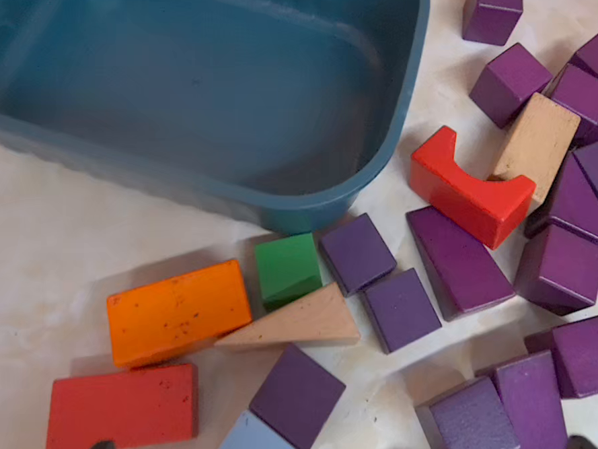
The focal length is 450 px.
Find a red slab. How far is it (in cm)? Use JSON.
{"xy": [134, 408], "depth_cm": 19.4}
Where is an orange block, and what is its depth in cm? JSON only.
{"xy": [165, 316], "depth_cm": 19.6}
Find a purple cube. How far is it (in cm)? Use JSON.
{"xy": [492, 7], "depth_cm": 27.7}
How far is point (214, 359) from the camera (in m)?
0.218
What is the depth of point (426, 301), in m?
0.222
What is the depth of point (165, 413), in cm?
19.5
